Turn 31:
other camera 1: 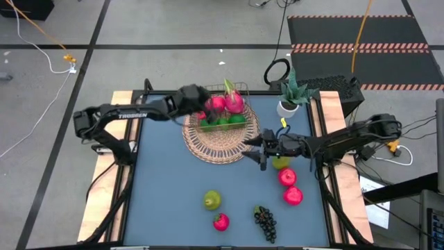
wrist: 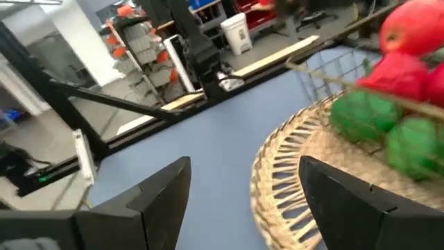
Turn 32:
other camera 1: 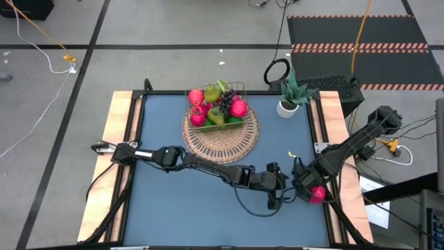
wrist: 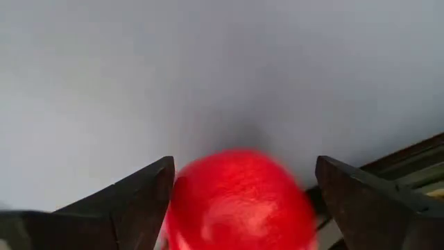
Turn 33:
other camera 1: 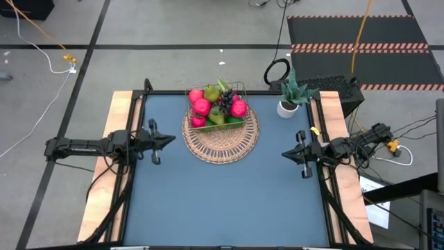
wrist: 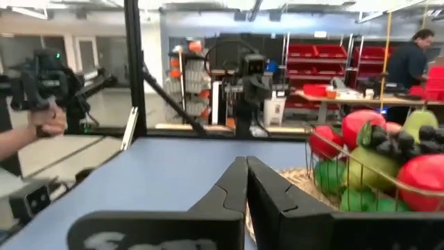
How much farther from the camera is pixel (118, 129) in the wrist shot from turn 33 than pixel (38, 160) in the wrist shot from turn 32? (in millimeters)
625 millimetres.

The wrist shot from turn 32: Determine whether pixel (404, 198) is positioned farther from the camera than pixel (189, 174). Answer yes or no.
No.

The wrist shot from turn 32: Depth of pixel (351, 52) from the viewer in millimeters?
Approx. 112 millimetres.

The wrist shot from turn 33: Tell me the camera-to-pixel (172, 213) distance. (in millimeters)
Approx. 35 millimetres.

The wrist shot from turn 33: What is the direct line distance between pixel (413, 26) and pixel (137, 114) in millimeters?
Approx. 5659 millimetres.

